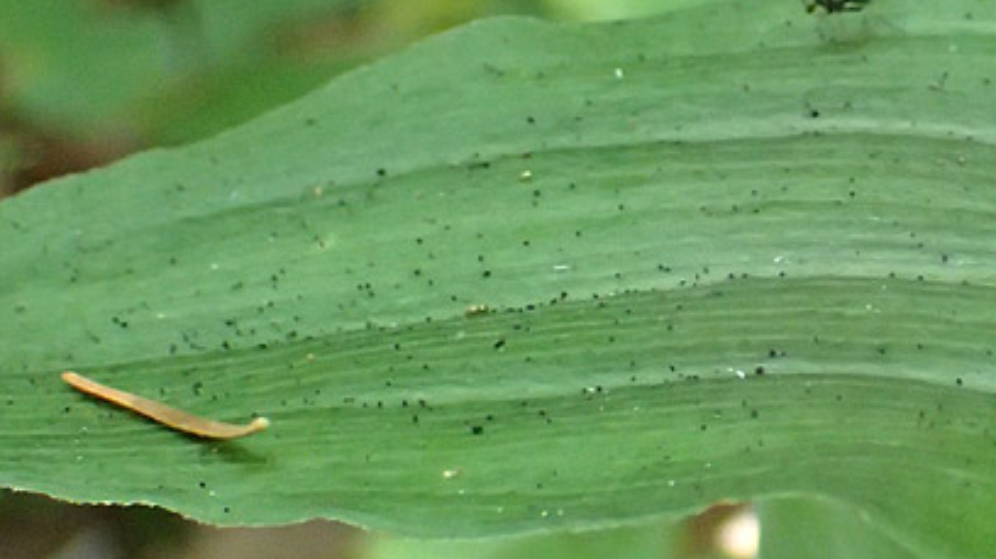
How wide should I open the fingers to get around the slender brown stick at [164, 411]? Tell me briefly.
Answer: The width of the slender brown stick at [164, 411] is 0.1 cm.
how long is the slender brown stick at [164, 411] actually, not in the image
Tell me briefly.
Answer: Taking its longest dimension, the slender brown stick at [164, 411] measures about 1.0 cm.
